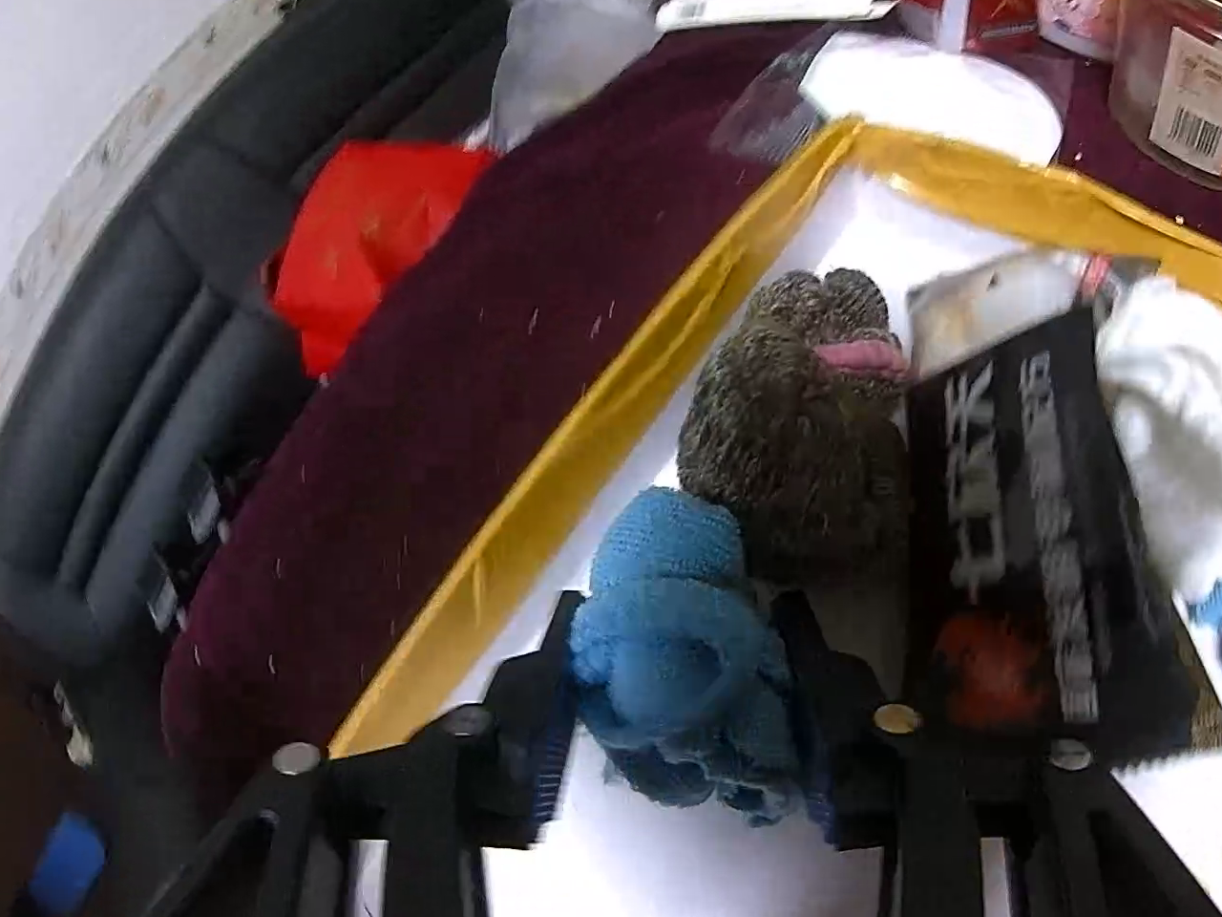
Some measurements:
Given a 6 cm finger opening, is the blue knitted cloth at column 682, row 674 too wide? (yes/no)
No.
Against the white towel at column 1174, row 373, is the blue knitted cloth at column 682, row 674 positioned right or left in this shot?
Left.
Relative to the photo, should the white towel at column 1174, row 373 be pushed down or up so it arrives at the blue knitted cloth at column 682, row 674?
Down.
